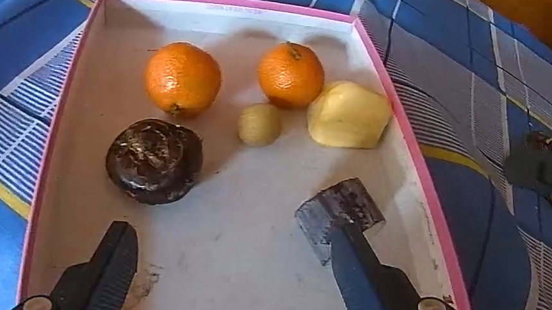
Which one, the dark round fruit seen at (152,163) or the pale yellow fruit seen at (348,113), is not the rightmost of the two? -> the dark round fruit
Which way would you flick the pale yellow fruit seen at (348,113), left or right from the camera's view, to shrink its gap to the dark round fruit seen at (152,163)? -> left
